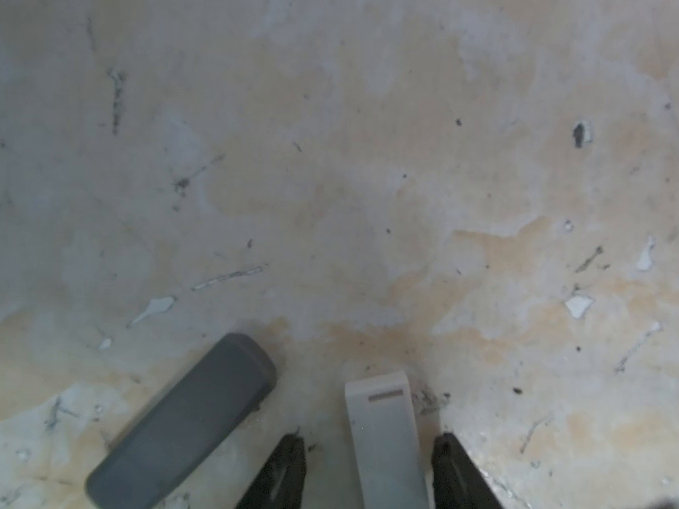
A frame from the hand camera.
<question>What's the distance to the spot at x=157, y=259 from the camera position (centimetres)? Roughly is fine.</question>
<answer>10</answer>
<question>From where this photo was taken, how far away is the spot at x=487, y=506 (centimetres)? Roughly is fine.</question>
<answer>7</answer>
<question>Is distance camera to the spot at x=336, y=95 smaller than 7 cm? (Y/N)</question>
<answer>N</answer>
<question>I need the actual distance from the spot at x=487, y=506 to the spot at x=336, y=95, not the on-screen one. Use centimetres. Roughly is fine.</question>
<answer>10</answer>
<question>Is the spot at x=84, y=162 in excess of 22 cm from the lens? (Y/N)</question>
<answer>N</answer>
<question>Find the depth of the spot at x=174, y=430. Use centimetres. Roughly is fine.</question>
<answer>9</answer>
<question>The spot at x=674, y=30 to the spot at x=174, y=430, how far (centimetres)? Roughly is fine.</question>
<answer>17</answer>
